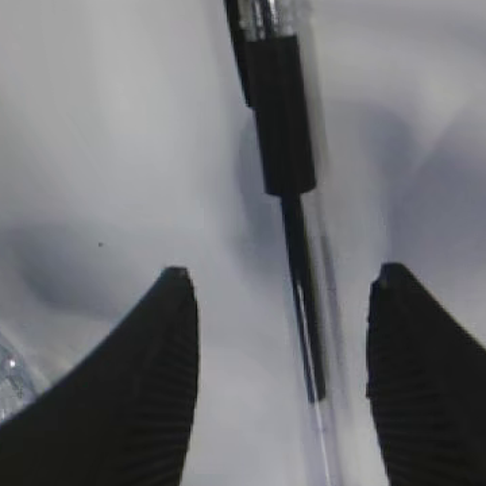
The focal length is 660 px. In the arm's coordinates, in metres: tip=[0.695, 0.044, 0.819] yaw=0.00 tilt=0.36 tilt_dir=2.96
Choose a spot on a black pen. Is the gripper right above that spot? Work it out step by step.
Black pen: at (259, 6)
Spot straight below the gripper: (302, 246)
Offset right in the image ≈ -0.009 m
Offset up in the image ≈ 0.048 m
Image right, in the arm's axes = (cos(yaw), sin(yaw)) = (cos(0.00), sin(0.00)) = (1.000, 0.000)
Image up, in the arm's axes = (-sin(yaw), cos(yaw)) = (0.000, 1.000)
Move = offset right × image right + offset up × image up = -0.009 × (1.000, 0.000) + 0.048 × (0.000, 1.000) = (-0.009, 0.048) m
Goal = tip + move = (0.695, 0.044) + (-0.009, 0.048) = (0.686, 0.092) m
Distance to move = √((-0.009)² + 0.048²) = 0.049 m
Lined up (within 0.02 m)? 0.049 ≥ 0.02, so no
